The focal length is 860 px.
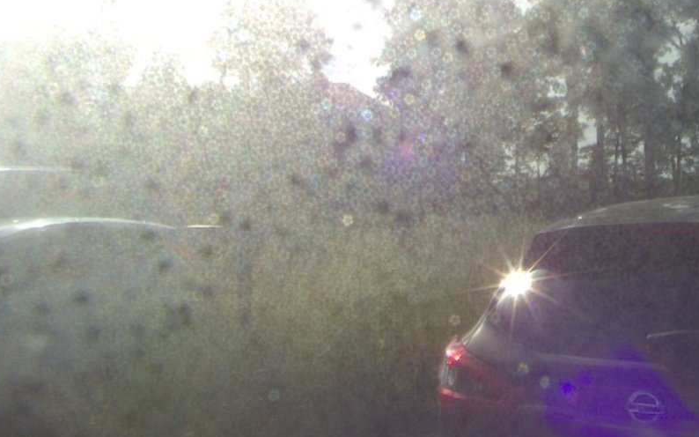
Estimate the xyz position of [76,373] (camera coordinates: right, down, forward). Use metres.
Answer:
(-2.16, 1.19, 7.35)

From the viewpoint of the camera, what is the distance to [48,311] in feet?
23.4

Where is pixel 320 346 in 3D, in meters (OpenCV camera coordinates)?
(-0.18, 0.85, 6.10)

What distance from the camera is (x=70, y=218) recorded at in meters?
7.75

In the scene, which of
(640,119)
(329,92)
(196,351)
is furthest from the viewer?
(329,92)

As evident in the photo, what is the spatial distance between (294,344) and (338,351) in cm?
34

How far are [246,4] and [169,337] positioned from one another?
2.42m

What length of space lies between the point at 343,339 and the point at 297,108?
57.9 metres

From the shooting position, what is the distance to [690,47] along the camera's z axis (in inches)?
1865

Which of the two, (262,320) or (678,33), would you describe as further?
(678,33)

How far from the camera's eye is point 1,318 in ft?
22.5

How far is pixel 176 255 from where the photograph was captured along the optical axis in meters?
8.30

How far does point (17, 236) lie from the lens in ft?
23.5

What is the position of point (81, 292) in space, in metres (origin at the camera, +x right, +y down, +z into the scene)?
(-2.13, 0.58, 7.38)

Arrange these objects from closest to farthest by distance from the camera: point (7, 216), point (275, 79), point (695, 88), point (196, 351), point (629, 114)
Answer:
point (196, 351) → point (7, 216) → point (695, 88) → point (629, 114) → point (275, 79)

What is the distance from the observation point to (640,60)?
1958 inches

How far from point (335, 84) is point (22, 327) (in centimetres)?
5883

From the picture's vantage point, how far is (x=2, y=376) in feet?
22.6

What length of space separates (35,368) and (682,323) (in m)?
5.12

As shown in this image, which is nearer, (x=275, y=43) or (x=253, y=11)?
(x=253, y=11)

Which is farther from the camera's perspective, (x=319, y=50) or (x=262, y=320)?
(x=319, y=50)

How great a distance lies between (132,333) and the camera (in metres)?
7.74

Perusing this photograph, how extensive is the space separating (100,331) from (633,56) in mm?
42043
